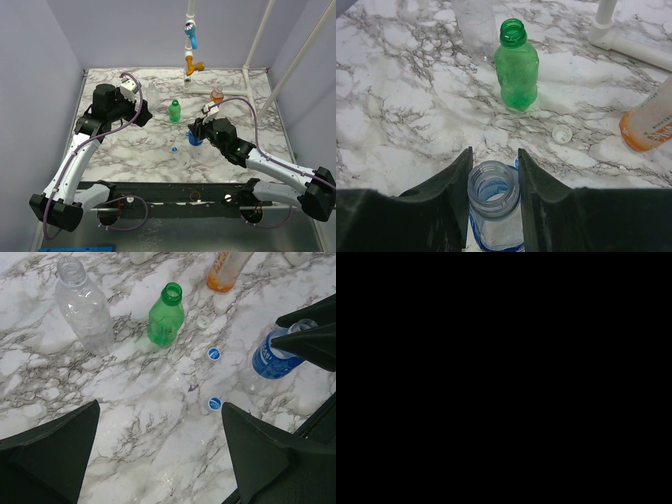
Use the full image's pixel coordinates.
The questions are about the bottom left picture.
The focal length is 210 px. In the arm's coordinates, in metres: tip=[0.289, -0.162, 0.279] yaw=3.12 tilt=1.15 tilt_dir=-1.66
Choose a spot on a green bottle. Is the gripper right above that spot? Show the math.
Green bottle: at (165, 317)
Where the gripper would land: (146, 426)
Offset right in the picture ≈ 0.021 m
Offset up in the picture ≈ 0.163 m
Picture right, in the arm's axes = (cos(yaw), sin(yaw)) = (cos(3.12), sin(3.12)) = (-1.000, 0.022)
Picture up, in the arm's axes = (-sin(yaw), cos(yaw)) = (-0.022, -1.000)
Move = offset right * picture right + offset up * picture up = 0.021 * (-1.000, 0.022) + 0.163 * (-0.022, -1.000) = (-0.025, -0.163) m
Target = tip + move = (0.289, -0.162) + (-0.025, -0.163) = (0.264, -0.325) m
Distance to move = sqrt((-0.025)^2 + (-0.163)^2) = 0.165 m
Lined up (within 0.02 m)? 0.165 >= 0.02, so no
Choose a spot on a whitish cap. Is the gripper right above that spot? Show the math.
Whitish cap: at (203, 321)
Where the gripper would land: (146, 426)
Offset right in the picture ≈ 0.121 m
Offset up in the picture ≈ 0.233 m
Picture right, in the arm's axes = (cos(yaw), sin(yaw)) = (cos(3.12), sin(3.12)) = (-1.000, 0.022)
Picture up, in the arm's axes = (-sin(yaw), cos(yaw)) = (-0.022, -1.000)
Move = offset right * picture right + offset up * picture up = 0.121 * (-1.000, 0.022) + 0.233 * (-0.022, -1.000) = (-0.126, -0.230) m
Target = tip + move = (0.289, -0.162) + (-0.126, -0.230) = (0.163, -0.392) m
Distance to move = sqrt((-0.126)^2 + (-0.230)^2) = 0.262 m
Lined up (within 0.02 m)? 0.262 >= 0.02, so no
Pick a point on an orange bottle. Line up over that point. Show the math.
Orange bottle: at (225, 272)
Where the gripper would land: (146, 426)
Offset right in the picture ≈ 0.150 m
Offset up in the picture ≈ 0.305 m
Picture right, in the arm's axes = (cos(yaw), sin(yaw)) = (cos(3.12), sin(3.12)) = (-1.000, 0.022)
Picture up, in the arm's axes = (-sin(yaw), cos(yaw)) = (-0.022, -1.000)
Move = offset right * picture right + offset up * picture up = 0.150 * (-1.000, 0.022) + 0.305 * (-0.022, -1.000) = (-0.157, -0.302) m
Target = tip + move = (0.289, -0.162) + (-0.157, -0.302) = (0.132, -0.464) m
Distance to move = sqrt((-0.157)^2 + (-0.302)^2) = 0.340 m
Lined up already (within 0.02 m)? 0.340 >= 0.02, so no
